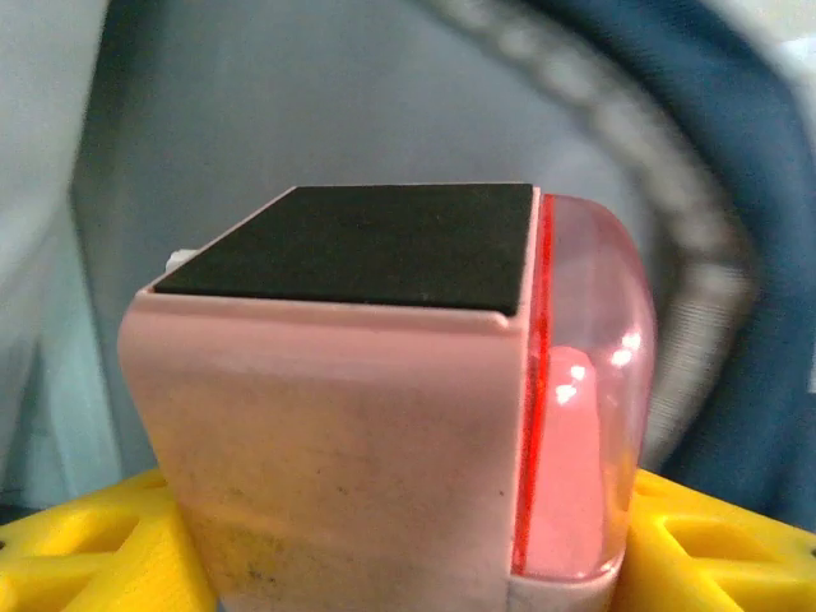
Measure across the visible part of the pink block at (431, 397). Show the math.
True size ~ 6.1 cm
Edge pixels: (134, 397), (649, 397)
Size in the image = 649 - 134 = 515 px
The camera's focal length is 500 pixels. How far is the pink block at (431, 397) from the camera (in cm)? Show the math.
Distance from the camera = focal length * true size / size in the image = 500 * 6.1 / 515 = 5.9 cm
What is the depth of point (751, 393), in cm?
11.5
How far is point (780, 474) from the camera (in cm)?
11.7
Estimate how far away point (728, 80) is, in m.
0.106
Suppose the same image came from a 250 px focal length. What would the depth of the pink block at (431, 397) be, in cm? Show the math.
Distance from the camera = focal length * true size / size in the image = 250 * 6.1 / 515 = 3.0 cm
